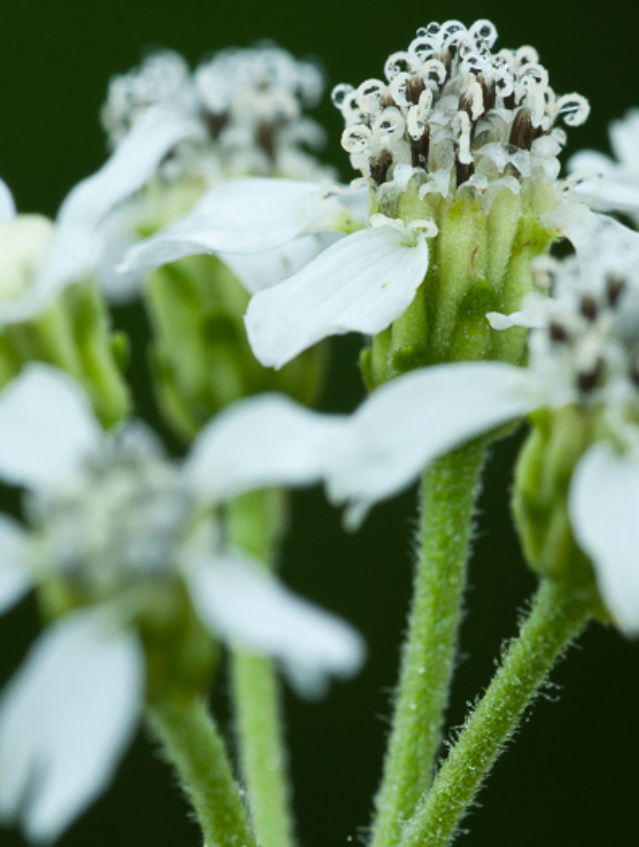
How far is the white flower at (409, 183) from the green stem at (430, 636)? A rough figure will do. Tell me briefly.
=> Roughly 12 mm.
